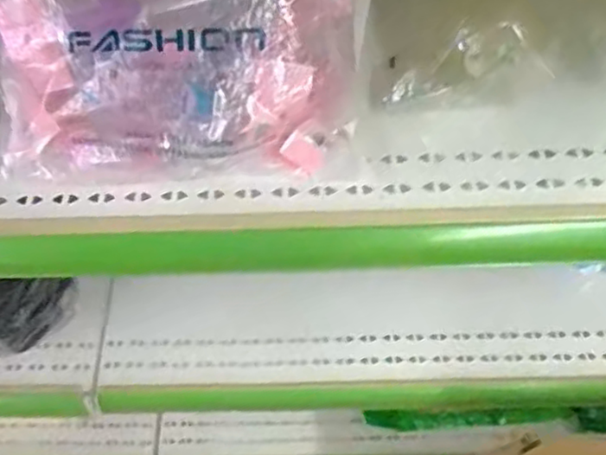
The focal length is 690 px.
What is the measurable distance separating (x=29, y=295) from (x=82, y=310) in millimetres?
89

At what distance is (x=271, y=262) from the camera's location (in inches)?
18.16

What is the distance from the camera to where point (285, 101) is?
0.43 meters

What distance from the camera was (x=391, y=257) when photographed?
454 millimetres

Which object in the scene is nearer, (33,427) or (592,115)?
(592,115)

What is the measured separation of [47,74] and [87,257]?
0.12 meters

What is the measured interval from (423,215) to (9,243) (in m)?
0.28

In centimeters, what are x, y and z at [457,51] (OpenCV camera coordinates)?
(10.4, -11.9, 46.1)

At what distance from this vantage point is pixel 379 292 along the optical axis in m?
0.75

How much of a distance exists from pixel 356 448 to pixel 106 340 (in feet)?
1.45

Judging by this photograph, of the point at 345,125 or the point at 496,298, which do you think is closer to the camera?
the point at 345,125

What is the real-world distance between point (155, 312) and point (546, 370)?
0.42m

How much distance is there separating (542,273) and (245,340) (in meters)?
0.34

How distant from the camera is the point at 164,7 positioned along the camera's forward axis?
1.347 ft

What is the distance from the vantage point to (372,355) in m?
0.74

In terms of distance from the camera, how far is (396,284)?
0.76m

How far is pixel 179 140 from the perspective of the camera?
44.3cm

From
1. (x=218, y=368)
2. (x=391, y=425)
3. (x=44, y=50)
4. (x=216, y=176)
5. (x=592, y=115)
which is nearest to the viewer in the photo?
(x=44, y=50)

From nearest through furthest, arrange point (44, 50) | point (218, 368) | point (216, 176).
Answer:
point (44, 50) → point (216, 176) → point (218, 368)

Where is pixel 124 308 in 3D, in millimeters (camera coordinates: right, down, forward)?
(-202, 91, 772)

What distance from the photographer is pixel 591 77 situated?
48.0 centimetres

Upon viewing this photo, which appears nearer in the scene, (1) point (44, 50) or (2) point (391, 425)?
(1) point (44, 50)

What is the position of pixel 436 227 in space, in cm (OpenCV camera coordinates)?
(8.6, 0.0, 44.5)
